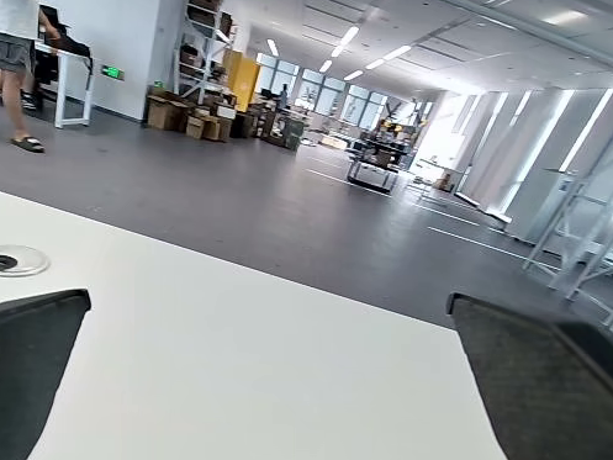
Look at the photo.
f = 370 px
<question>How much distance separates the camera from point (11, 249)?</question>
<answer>35.9cm, roughly.</answer>
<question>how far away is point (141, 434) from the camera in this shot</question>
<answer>Depth: 21.8cm.</answer>
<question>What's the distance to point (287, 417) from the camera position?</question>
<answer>It's about 27.5cm away.</answer>
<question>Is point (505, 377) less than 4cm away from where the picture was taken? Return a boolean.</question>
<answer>false</answer>
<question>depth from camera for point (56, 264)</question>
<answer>I'd say 35.8cm.</answer>
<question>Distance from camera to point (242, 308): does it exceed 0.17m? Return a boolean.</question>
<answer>true</answer>
